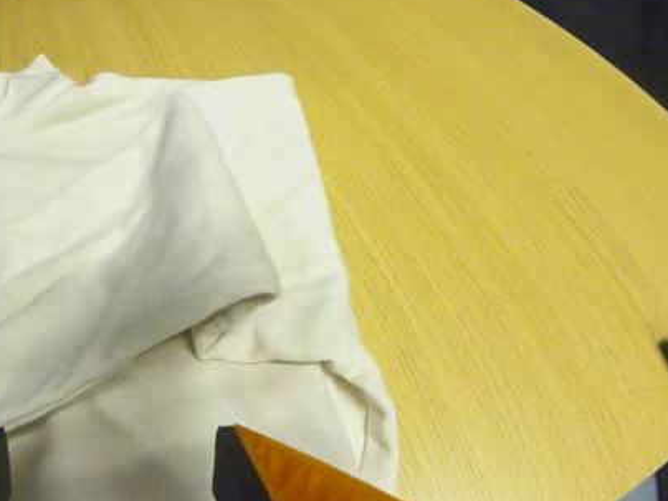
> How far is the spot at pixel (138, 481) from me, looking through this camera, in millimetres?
199
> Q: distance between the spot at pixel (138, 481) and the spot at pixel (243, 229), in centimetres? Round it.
13
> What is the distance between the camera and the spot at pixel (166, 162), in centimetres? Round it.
30
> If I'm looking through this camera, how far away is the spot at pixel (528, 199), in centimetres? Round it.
36
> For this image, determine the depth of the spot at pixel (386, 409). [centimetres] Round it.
24
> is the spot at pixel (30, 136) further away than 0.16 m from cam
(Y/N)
Y.
